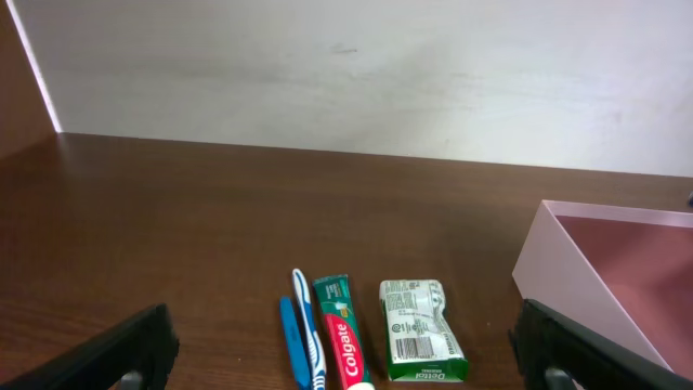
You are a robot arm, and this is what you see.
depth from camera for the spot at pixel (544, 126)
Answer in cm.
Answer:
59
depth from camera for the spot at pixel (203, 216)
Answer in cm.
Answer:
44
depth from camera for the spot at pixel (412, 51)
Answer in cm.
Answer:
55
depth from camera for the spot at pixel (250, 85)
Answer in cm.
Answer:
59
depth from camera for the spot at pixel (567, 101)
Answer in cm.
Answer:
57
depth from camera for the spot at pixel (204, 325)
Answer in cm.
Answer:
30
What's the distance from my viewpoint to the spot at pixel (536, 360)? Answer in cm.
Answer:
8
